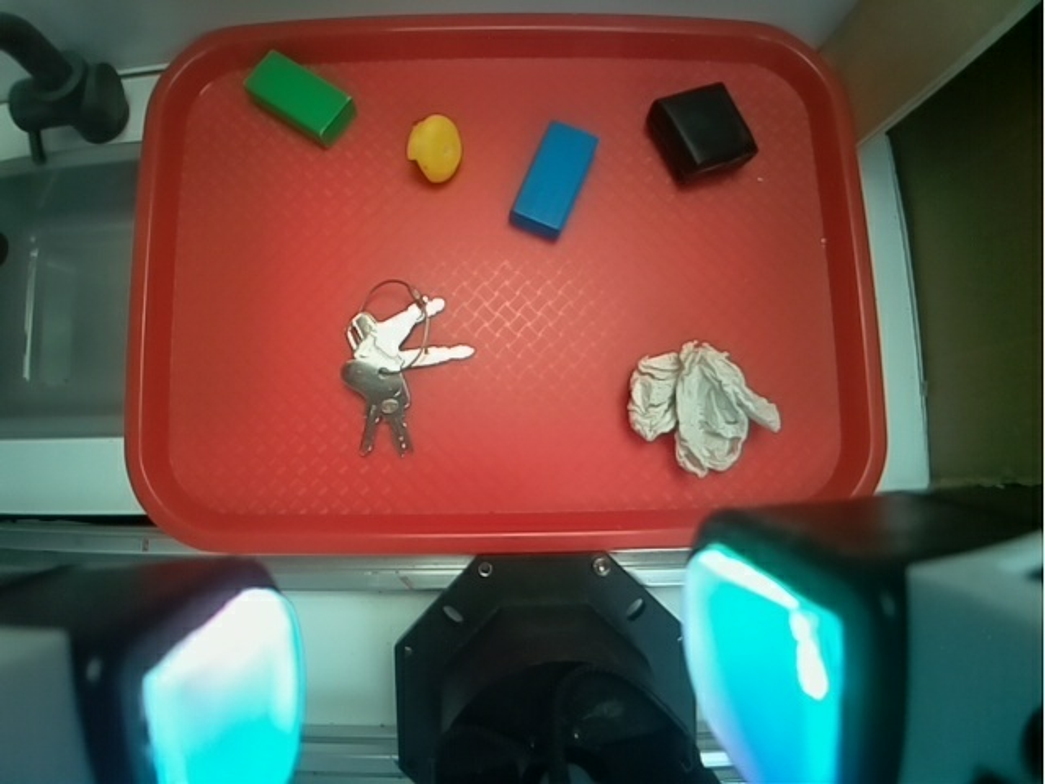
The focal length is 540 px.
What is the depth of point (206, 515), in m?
0.285
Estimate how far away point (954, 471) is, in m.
0.290
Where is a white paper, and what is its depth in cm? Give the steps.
Position in the image: (704, 405)
Edges: (647, 356), (741, 456)
Size in pixels = sqrt((741 - 647)**2 + (456 - 356)**2) = 137 px
Real size ~ 7.3 cm
Depth = focal length * real size / size in pixels = 540 * 7.3 / 137 = 28.8 cm
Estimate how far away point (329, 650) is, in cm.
28.6
